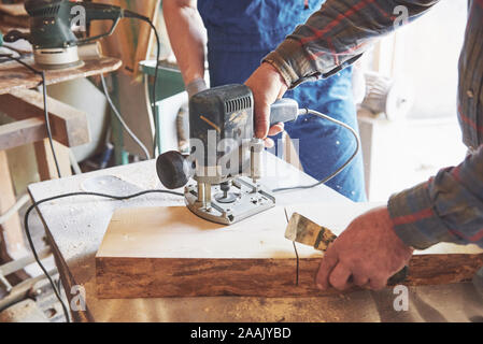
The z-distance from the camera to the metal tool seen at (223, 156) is 1.20 m.
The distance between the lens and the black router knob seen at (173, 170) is 1.20 m.
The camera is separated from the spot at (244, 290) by 1.18 m.
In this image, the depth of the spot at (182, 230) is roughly 1.23 m.
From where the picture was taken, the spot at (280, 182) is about 1.52 m away.
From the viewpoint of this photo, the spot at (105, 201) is 1.44 m away.
